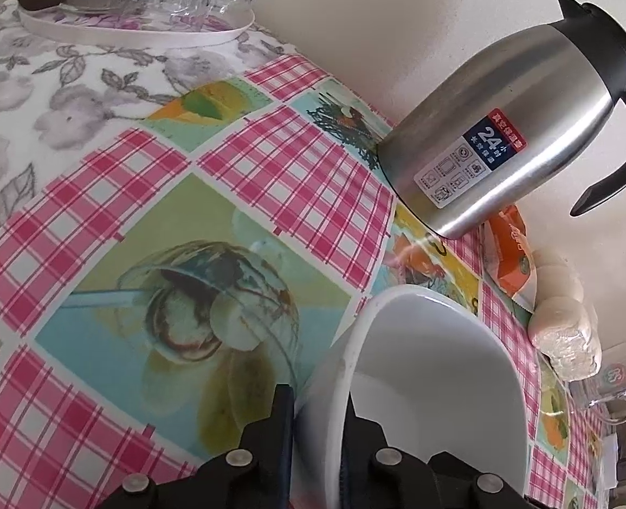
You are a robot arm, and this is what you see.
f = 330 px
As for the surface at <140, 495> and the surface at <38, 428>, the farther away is the surface at <38, 428>.
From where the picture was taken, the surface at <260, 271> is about 6.4 in away.
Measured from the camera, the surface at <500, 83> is 7.8 in away.
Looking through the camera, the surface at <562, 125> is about 7.5 in away.
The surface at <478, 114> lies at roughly 8.5 in from the camera.
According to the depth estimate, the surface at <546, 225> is 15.7 in from the camera.
